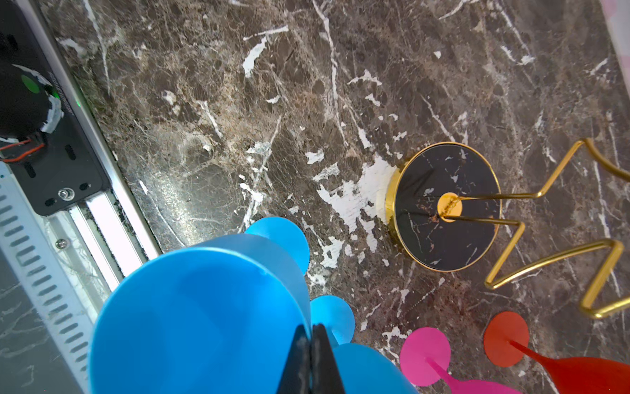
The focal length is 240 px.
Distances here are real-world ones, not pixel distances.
### How far would I have to move to get from the point at <148, 204> to the point at <293, 42> in a straight line?
approx. 9.7 in

### Is the distance from the camera to the point at <293, 42> greater than the distance to the point at <505, 334>?
no

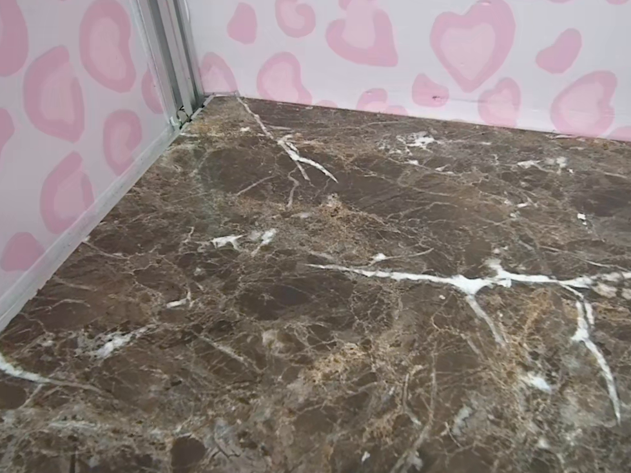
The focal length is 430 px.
### How far would I have to move to get from the point at <124, 370> to the point at <386, 204> in a straight line?
approx. 7.7 in

### Is the distance from the camera to the point at <254, 44> greater than the distance to the point at <354, 189>?
yes

